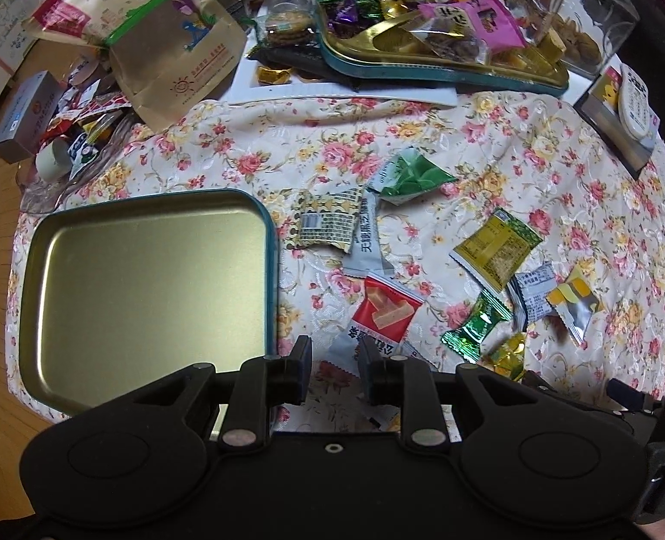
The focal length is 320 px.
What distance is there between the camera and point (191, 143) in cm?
26.5

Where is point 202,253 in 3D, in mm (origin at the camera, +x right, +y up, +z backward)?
(-112, 14, -261)

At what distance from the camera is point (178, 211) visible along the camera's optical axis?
0.268 m

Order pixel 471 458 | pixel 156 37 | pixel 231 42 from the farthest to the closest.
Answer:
pixel 231 42
pixel 156 37
pixel 471 458

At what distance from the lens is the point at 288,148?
280 mm

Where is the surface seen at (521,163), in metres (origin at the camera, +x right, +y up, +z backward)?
(0.184, 0.103, -0.262)

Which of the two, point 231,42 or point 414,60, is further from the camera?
point 231,42

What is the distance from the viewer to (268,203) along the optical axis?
26.9cm

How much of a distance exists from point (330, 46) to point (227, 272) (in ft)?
0.718

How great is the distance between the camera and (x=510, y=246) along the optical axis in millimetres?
231

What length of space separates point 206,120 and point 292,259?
154mm

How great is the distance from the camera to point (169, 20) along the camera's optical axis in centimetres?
21.4

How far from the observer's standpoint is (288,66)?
293mm

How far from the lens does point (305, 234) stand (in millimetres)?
244

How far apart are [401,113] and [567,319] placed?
23.8cm

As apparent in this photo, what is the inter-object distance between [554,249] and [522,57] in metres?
0.225

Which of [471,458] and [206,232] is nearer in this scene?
[471,458]

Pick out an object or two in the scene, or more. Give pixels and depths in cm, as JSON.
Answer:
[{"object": "empty gold tin tray", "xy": [147, 289], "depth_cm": 25.8}]
